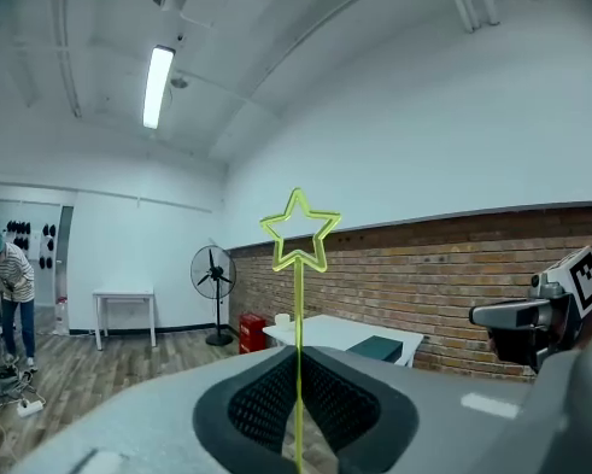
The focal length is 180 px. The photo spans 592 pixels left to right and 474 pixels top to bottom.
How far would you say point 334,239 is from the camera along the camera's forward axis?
1478mm

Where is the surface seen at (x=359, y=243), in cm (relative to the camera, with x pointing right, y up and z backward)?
(46.9, -3.9, -129.8)

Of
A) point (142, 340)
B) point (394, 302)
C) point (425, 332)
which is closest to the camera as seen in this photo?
point (425, 332)

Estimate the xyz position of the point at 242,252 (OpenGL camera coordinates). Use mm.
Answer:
(-814, -232, -2718)

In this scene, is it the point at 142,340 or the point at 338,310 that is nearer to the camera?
the point at 338,310

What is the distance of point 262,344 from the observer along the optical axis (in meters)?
1.837

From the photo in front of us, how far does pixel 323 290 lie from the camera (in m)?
1.472

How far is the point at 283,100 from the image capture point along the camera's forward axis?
2.028m

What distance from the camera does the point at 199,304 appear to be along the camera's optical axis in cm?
277.2

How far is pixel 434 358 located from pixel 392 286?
20.32 inches

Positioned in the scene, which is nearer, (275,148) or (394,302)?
(394,302)

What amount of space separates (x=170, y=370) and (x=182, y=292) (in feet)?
4.731

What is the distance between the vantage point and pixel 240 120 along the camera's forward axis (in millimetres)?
2310

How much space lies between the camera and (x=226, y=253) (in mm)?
2842

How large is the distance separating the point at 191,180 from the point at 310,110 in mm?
2323

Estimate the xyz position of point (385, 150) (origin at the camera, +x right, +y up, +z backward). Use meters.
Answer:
(0.586, 0.587, -1.104)

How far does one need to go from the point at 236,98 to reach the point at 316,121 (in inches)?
47.61

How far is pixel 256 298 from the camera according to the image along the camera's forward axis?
2255mm

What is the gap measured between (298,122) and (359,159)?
3.388ft

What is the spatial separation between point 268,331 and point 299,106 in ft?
7.412

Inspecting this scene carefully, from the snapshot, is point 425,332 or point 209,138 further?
point 209,138

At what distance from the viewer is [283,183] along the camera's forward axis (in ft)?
6.215

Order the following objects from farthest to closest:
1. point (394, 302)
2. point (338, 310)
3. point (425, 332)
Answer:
1. point (338, 310)
2. point (394, 302)
3. point (425, 332)
